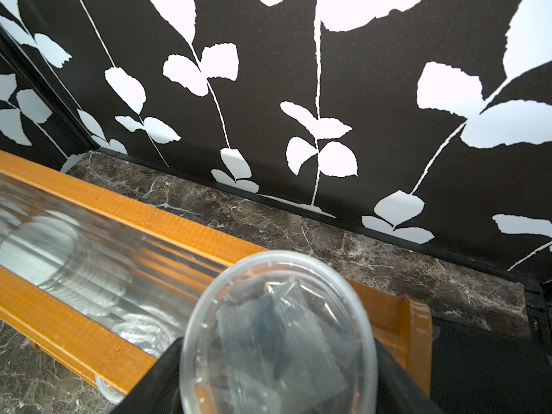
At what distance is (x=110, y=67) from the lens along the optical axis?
0.471m

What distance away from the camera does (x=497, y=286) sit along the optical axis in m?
0.423

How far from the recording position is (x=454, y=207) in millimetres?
401

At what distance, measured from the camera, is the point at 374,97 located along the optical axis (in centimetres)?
32.1

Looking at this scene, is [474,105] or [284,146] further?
[284,146]

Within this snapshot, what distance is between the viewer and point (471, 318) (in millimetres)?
396

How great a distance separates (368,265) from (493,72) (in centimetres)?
32.0

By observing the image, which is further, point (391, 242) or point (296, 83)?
point (391, 242)

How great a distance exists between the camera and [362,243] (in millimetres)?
484

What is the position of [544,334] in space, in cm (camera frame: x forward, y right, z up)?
(39.3, 45.5, -20.1)

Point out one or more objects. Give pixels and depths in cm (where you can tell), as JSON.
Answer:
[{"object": "clear lidded cup", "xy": [278, 323]}, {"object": "shelf", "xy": [179, 230], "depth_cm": 18.1}]

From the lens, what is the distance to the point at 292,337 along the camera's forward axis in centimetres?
8.5

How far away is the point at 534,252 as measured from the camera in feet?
1.319

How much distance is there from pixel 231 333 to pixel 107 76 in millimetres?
615

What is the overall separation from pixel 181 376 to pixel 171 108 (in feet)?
1.712

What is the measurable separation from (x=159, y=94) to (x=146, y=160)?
26.3 cm

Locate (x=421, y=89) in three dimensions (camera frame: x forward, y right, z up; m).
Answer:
(0.294, 0.180, 0.135)

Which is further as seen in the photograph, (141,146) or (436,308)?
(141,146)
